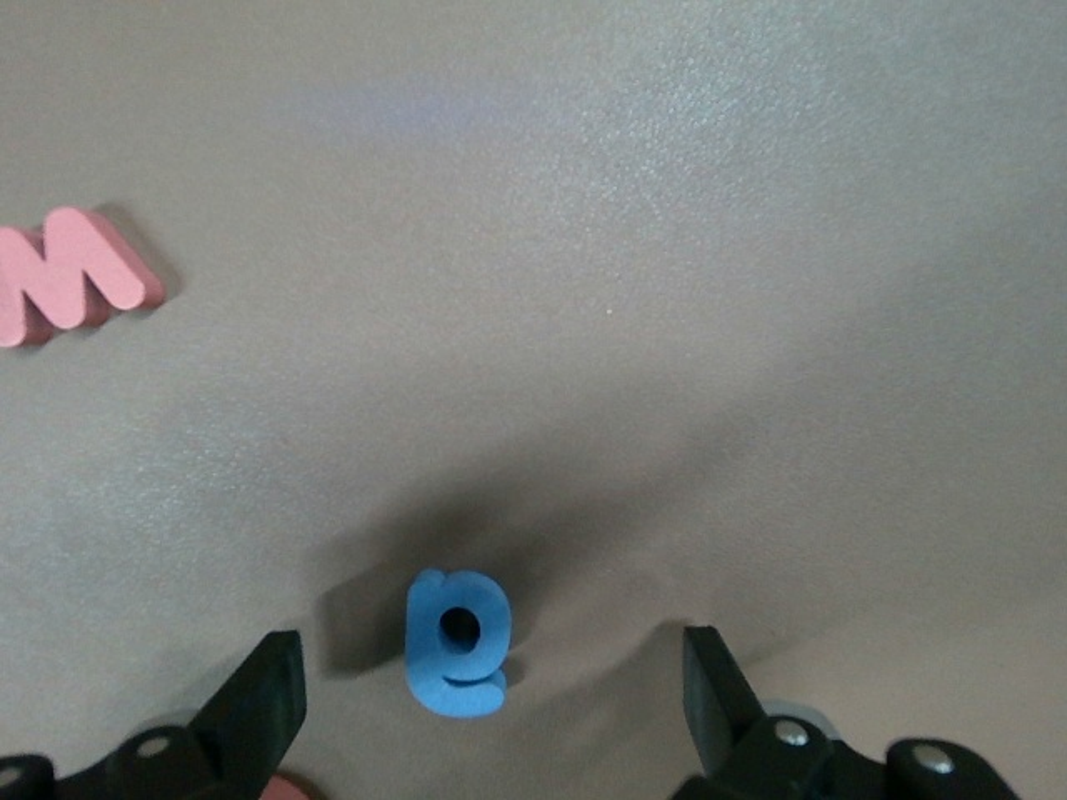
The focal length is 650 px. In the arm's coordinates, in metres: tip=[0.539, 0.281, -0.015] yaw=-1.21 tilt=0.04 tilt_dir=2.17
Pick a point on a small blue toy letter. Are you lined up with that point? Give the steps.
Small blue toy letter: at (457, 642)
Going straight down, the gripper lands at: (494, 637)
Error right in the picture ≈ -0.008 m
Error up in the picture ≈ 0.005 m
Picture right, in the arm's axes = (cos(yaw), sin(yaw)) = (cos(-1.21), sin(-1.21)) = (0.353, -0.936)
Picture up, in the arm's axes = (-sin(yaw), cos(yaw)) = (0.936, 0.353)
Move = error right × picture right + error up × picture up = -0.008 × (0.353, -0.936) + 0.005 × (0.936, 0.353) = (0.002, 0.009) m
New position = tip + move = (0.539, 0.281) + (0.002, 0.009) = (0.541, 0.290) m
Length of the move = √(0.002² + 0.009²) = 0.009 m
Lined up (within 0.02 m)? 0.009 < 0.02, so yes
